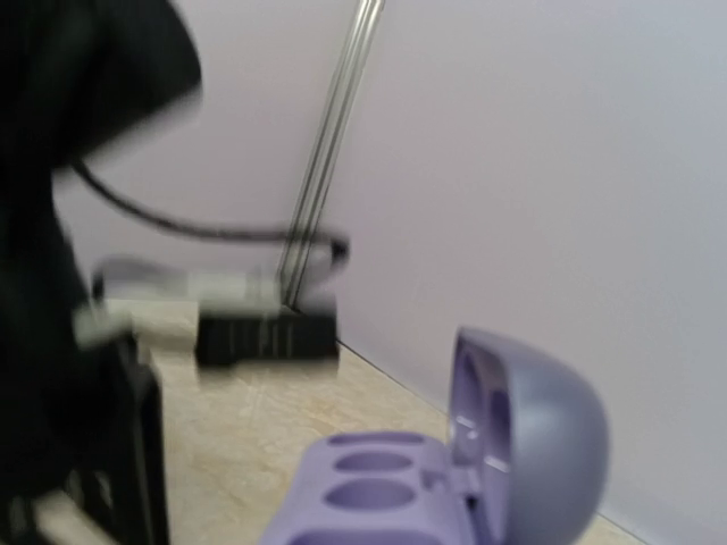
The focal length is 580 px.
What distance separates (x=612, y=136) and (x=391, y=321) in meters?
0.398

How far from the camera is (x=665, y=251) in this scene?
0.575 metres

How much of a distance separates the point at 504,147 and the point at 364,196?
253 mm

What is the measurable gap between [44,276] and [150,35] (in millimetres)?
87

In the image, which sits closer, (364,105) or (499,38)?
(499,38)

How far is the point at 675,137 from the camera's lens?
22.49 inches

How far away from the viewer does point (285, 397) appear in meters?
0.623

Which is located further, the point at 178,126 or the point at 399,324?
the point at 399,324

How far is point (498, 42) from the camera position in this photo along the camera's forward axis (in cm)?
73.6

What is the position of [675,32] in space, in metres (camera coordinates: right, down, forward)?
(0.354, -0.268, 0.571)

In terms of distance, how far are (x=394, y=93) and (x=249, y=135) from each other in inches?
9.06

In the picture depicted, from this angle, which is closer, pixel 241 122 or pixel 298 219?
pixel 241 122

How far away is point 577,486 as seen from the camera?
2.38 inches

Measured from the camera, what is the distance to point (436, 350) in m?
0.778

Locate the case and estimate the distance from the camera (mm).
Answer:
[386, 488], 82 mm

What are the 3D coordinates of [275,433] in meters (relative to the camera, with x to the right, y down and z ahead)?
(-0.079, 0.153, 0.541)

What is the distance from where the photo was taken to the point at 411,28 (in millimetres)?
846

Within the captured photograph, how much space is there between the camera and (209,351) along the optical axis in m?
0.198
